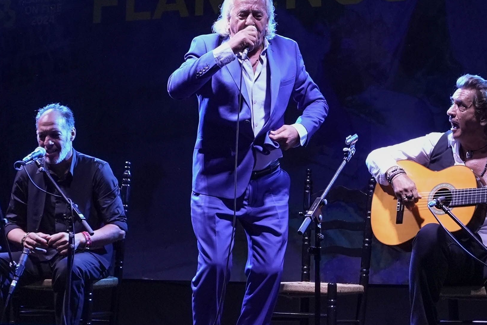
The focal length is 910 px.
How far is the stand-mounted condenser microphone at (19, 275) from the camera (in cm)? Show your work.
Edge pixels: (27, 247), (7, 304)
Physical span across the view ~ 27.5 cm
Span in the image = sqrt((27 - 7)**2 + (304 - 247)**2) = 60 px
Distance = focal length * physical span / span in the image = 910 * 27.5 / 60 = 417.1 cm
